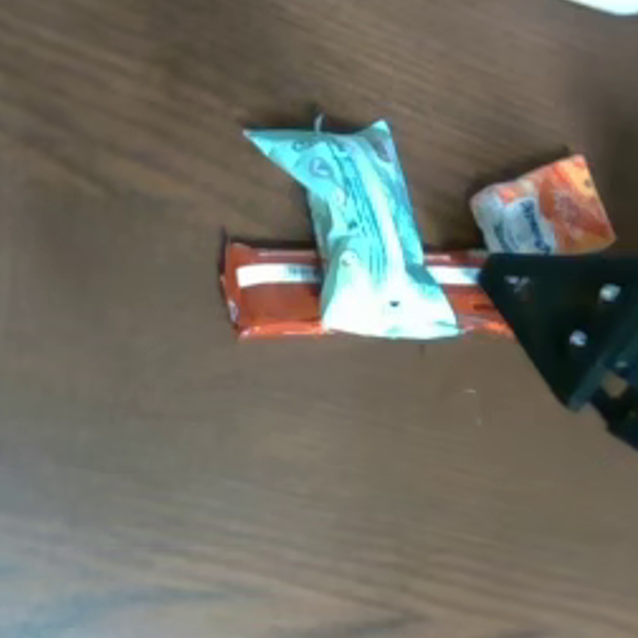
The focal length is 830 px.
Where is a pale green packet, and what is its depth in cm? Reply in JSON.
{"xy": [386, 300], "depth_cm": 37.7}
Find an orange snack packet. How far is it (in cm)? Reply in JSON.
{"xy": [267, 274], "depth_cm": 40.1}
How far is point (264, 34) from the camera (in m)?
0.420
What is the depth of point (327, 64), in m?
0.431
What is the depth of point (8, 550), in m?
0.383
